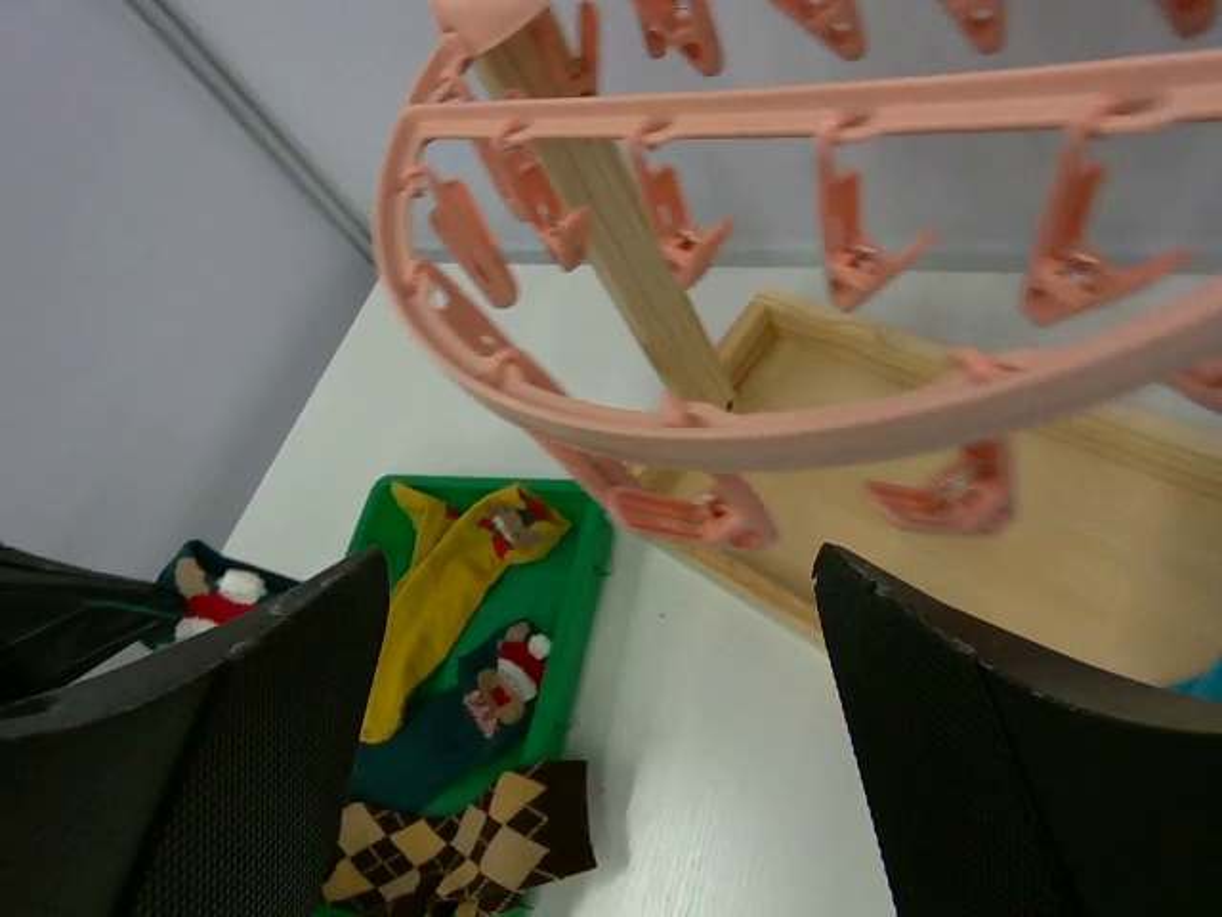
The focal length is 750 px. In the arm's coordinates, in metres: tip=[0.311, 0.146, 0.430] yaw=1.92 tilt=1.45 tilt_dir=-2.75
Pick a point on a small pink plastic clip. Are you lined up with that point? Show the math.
Small pink plastic clip: at (1072, 277)
Where the gripper would land if lowered vertically: (854, 821)
Gap right in the picture ≈ 0.116 m
Gap up in the picture ≈ 0.084 m
Picture right, in the arm's axes = (cos(yaw), sin(yaw)) = (cos(1.92), sin(1.92)) = (-0.342, 0.940)
Picture up, in the arm's axes = (-sin(yaw), cos(yaw)) = (-0.940, -0.342)
Move = gap right · picture right + gap up · picture up = 0.116 · (-0.342, 0.940) + 0.084 · (-0.940, -0.342) = (-0.119, 0.080) m
Target = tip + move = (0.311, 0.146) + (-0.119, 0.080) = (0.192, 0.226) m
Distance to move = √((-0.119)² + 0.080²) = 0.143 m
Lined up (within 0.02 m)? 0.143 ≥ 0.02, so no
